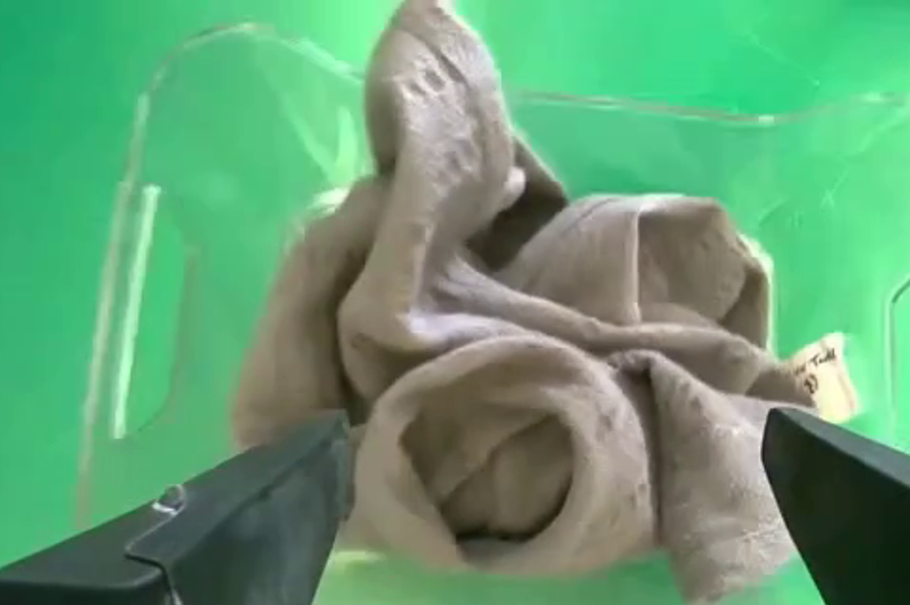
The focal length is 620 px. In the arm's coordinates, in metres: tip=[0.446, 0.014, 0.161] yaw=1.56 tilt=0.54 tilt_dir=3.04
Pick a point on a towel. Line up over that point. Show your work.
Towel: at (526, 328)
Where the gripper would land: (540, 448)
Gap right in the image ~ -0.003 m
Gap up in the image ~ 0.035 m
Image right, in the arm's axes = (cos(yaw), sin(yaw)) = (cos(1.56), sin(1.56)) = (0.011, 1.000)
Image up, in the arm's axes = (-sin(yaw), cos(yaw)) = (-1.000, 0.011)
Move = gap right * image right + gap up * image up = -0.003 * (0.011, 1.000) + 0.035 * (-1.000, 0.011) = (-0.035, -0.003) m
Target = tip + move = (0.446, 0.014) + (-0.035, -0.003) = (0.411, 0.011) m
Length of the move = sqrt((-0.035)**2 + (-0.003)**2) = 0.035 m
Already lined up (within 0.02 m)? 0.035 >= 0.02, so no
